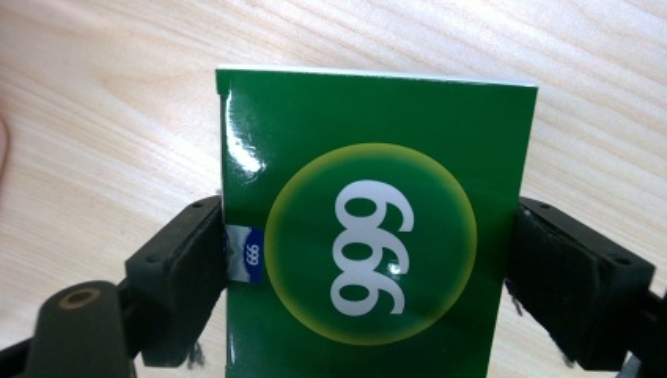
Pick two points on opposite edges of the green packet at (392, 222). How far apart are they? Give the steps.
True span ≈ 7.0 cm
Edge pixels: (225, 222), (512, 222)
Span in the image = 512 - 225 = 287 px
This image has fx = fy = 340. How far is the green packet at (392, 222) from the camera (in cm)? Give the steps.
Depth = focal length * true span / span in the image = 340 * 7.0 / 287 = 8.3 cm
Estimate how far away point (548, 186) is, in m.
0.162
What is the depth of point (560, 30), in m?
0.147
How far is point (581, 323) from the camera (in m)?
0.067
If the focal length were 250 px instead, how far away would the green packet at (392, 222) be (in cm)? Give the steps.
Depth = focal length * true span / span in the image = 250 * 7.0 / 287 = 6.1 cm
